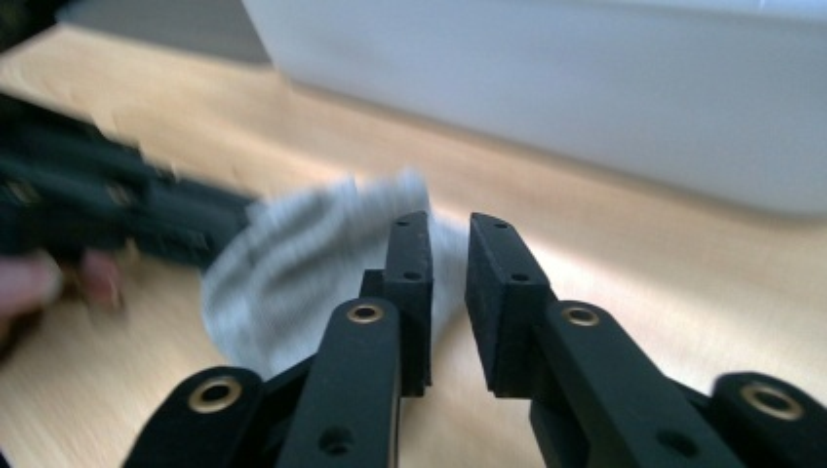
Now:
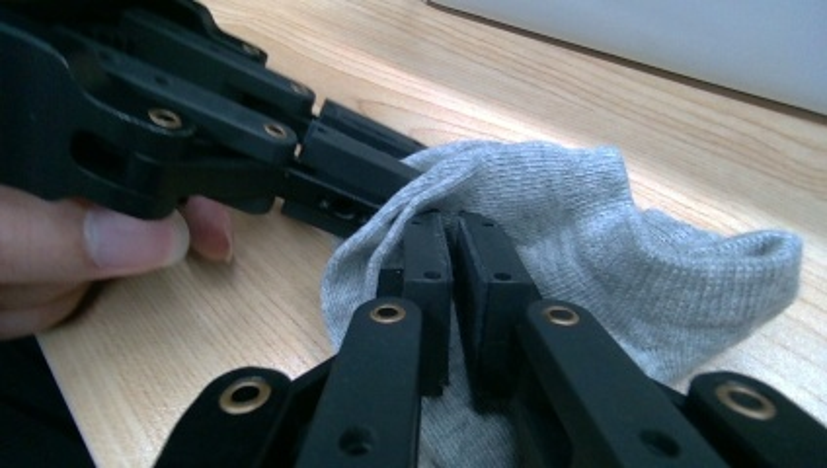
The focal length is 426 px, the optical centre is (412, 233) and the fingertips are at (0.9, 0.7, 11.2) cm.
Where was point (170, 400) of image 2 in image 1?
[79, 419]
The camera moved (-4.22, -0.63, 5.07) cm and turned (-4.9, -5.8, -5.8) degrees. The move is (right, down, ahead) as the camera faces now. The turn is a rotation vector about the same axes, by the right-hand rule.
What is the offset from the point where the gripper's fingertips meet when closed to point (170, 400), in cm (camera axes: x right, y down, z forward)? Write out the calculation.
Same point in image 1: (79, 419)
Lens distortion: small
Corrected for the turn = (79, 419) rotated by (4.9, 5.8, 5.8) degrees = (138, 337)
Disparity in y = 337 − 400 = -63 px
Pixels from centre = 337 − 233 = 104 px
Depth = (focal length × move down − pixels from centre × move ahead) / disparity = (426 × (-0.63) − 104 × 5.07) / (-63) = (-268.38 − 527.28) / (-63) = -795.66 / (-63) = 12.6 cm
Right of the camera = (x − centre x) × depth / focal length = (170 − 412) × 12.6 / 426 = -7.2 cm
Down from the camera = (y − centre y) × depth / focal length = (400 − 233) × 12.6 / 426 = 4.9 cm
From the fingertips = (right, down, depth) − fingertips = (-7.2, 4.9, 12.6) − (0.9, 0.7, 11.2) = (-8.1, 4.2, 1.4) cm
Between the fingers? no
